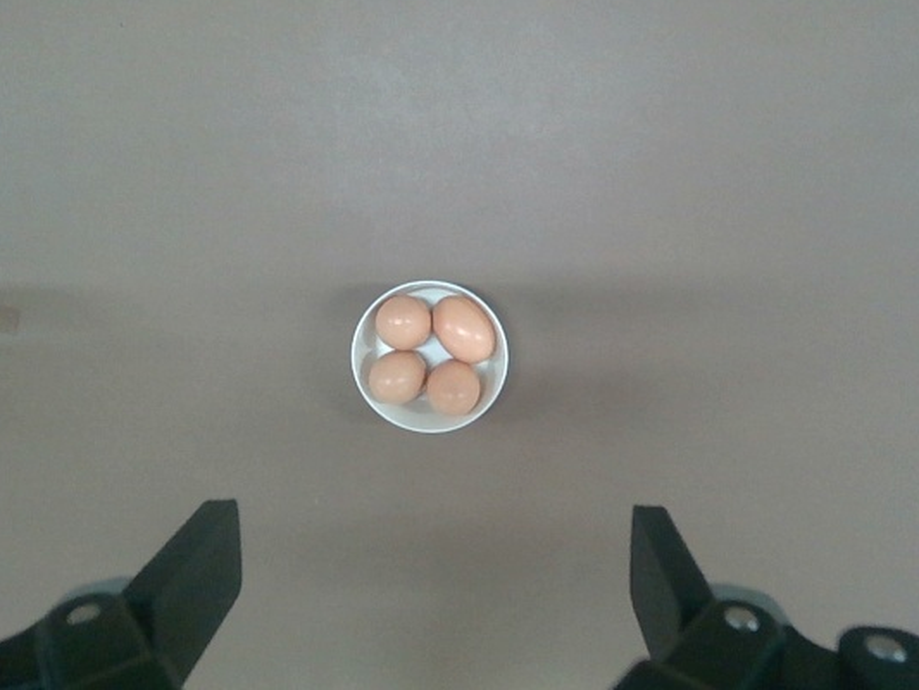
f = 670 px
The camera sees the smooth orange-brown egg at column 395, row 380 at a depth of 50.4 cm.
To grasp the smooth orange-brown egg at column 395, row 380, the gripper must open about 4.2 cm.
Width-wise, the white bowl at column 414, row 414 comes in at 12.0 cm.
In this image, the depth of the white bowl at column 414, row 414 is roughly 52.1 cm.
